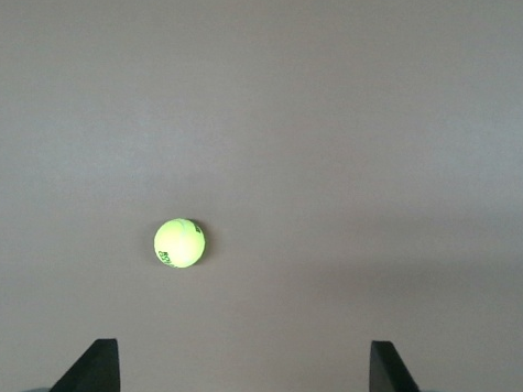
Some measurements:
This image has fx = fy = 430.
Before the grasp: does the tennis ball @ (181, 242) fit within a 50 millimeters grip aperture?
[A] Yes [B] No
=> [B] No
